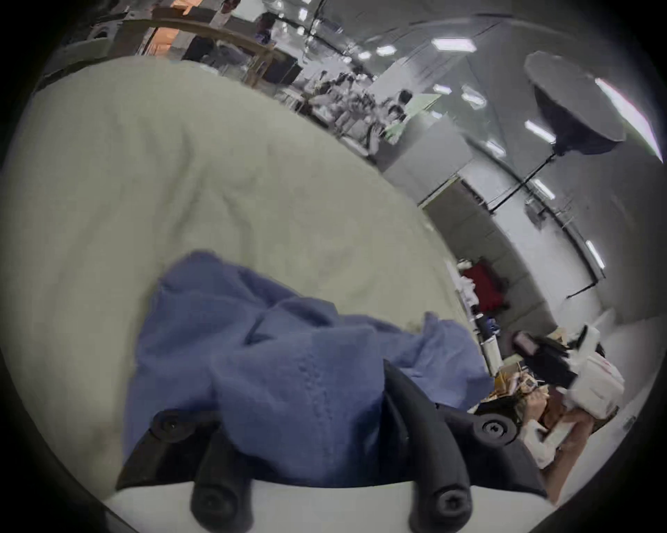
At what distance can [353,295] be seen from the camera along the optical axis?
0.222 meters

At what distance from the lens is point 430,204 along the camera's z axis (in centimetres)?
125.7

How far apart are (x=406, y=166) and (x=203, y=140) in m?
3.353

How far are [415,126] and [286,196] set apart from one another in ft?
12.284

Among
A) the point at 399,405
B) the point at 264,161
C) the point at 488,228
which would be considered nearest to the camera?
the point at 399,405

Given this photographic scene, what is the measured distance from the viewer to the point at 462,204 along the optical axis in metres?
1.048

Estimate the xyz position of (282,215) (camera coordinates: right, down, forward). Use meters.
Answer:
(-0.060, -0.060, 0.223)

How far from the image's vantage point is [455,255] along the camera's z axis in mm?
1022

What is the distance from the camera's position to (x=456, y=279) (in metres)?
0.736

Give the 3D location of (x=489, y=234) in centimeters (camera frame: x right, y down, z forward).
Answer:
(86.8, -18.0, 87.7)

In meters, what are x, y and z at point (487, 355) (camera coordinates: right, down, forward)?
(0.543, 0.313, 0.518)

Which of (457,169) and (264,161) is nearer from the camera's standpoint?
(264,161)

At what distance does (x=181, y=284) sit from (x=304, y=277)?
0.114 meters

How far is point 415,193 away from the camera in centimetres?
324.8

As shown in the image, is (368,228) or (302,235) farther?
(368,228)

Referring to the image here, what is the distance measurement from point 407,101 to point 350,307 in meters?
3.295

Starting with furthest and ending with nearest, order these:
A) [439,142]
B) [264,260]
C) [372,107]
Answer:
[439,142], [372,107], [264,260]

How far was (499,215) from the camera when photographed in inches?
195.57

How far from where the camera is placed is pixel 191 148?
18.0 centimetres

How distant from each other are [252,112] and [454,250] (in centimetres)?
117.3

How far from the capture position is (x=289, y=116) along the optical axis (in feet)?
1.949

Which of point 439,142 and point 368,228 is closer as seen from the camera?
point 368,228

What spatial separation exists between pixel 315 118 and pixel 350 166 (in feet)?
10.072
